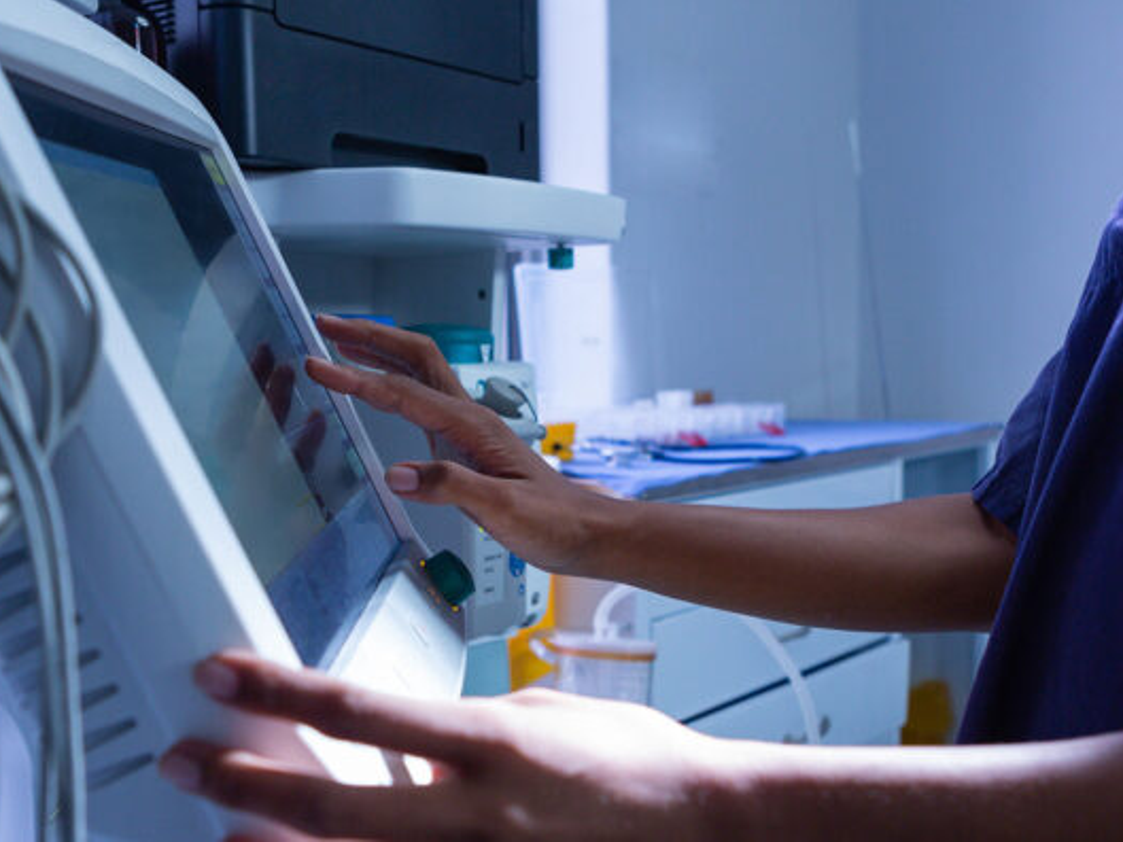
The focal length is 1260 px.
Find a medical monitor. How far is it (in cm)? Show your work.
Location: (226, 357)
Edge pixels: (26, 81), (349, 620)
Size in the image = sqrt((349 - 26)^2 + (620 - 81)^2) = 628 px
Actual size: about 29.0 cm
Distance = focal length * actual size / size in the image = 1260 * 29.0 / 628 = 58.2 cm
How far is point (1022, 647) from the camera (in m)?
0.690
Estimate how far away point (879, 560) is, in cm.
78.7
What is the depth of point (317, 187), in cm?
87.5
